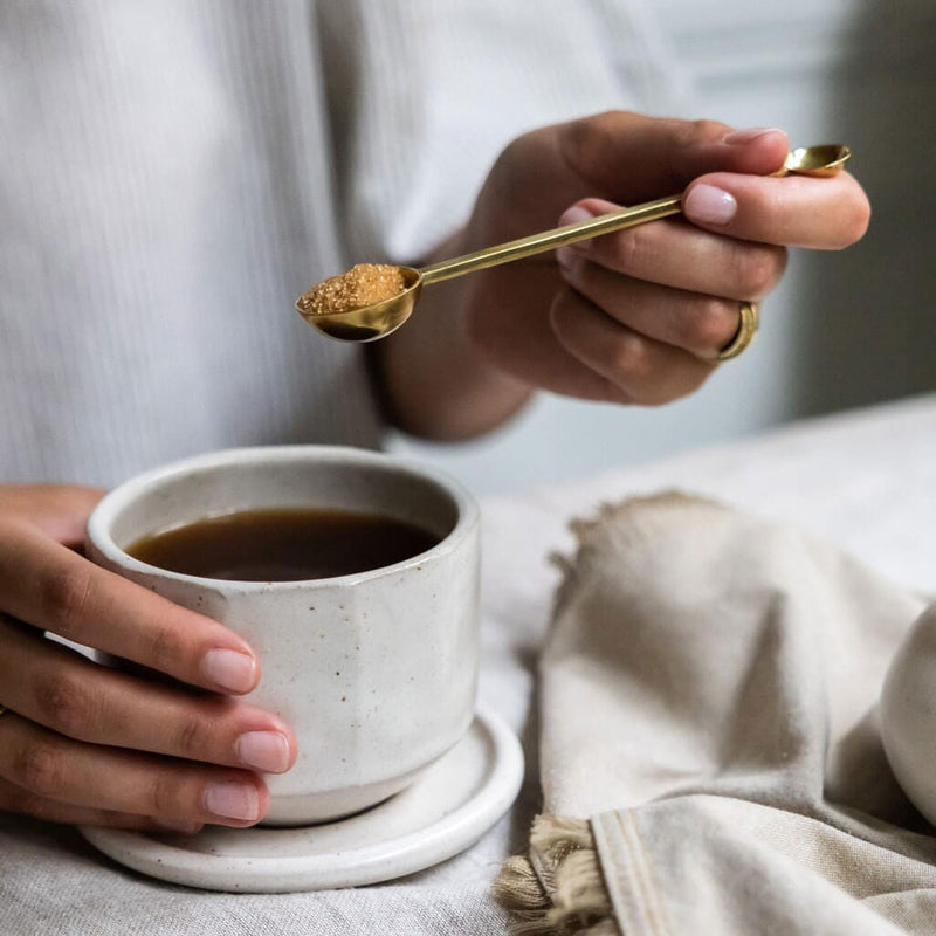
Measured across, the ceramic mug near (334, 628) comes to 8.2 cm.
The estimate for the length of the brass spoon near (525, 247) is 13.6 cm.
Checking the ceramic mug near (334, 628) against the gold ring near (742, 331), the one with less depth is the ceramic mug.
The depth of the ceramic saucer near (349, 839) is 40.9 cm.
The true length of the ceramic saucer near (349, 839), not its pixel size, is 9.0 cm.
